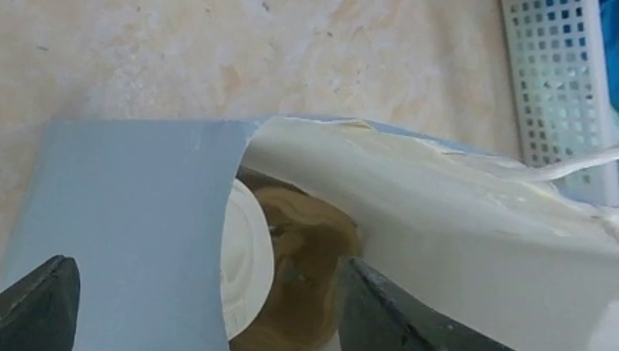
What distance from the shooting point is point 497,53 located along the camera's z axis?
1.848ft

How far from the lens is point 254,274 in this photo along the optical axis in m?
0.304

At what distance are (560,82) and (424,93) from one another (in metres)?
0.100

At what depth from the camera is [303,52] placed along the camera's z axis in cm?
45.6

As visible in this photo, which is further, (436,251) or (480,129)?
(480,129)

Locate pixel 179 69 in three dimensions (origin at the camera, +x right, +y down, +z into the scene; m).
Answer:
(-0.086, -0.070, 0.404)

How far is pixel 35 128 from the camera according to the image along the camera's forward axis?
35.5cm

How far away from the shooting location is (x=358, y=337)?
5.01 inches

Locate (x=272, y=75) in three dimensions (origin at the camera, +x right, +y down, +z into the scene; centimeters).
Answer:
(-2.7, -7.1, 44.4)

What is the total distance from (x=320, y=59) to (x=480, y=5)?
0.548 feet

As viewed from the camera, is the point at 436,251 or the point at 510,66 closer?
the point at 436,251

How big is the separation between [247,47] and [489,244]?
21.2cm

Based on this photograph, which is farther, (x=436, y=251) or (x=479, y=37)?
(x=479, y=37)

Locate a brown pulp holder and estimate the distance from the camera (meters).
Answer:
(304, 278), 0.407 meters

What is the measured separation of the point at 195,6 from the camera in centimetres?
40.8

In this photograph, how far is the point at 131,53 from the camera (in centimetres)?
38.5

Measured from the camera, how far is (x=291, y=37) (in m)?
0.450

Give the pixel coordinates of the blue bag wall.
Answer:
[138,278]

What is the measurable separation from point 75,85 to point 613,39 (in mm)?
404
